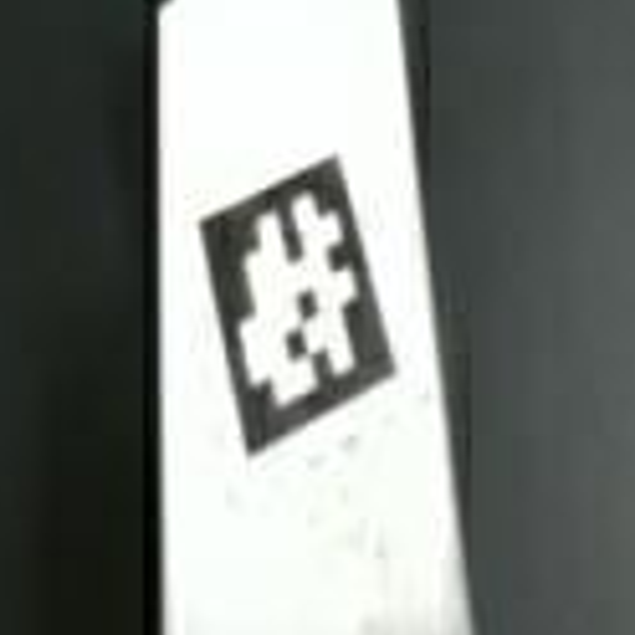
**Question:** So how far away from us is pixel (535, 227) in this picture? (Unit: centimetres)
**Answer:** Somewhere near 15.1 cm.

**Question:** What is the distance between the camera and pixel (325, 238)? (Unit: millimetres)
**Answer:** That's 104 mm.

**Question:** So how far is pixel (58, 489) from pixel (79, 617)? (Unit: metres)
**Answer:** That's roughly 0.013 m.

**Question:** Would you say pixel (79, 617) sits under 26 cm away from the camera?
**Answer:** yes

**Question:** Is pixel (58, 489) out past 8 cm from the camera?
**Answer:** yes

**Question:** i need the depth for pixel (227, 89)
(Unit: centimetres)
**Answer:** It's roughly 10.9 cm from the lens.

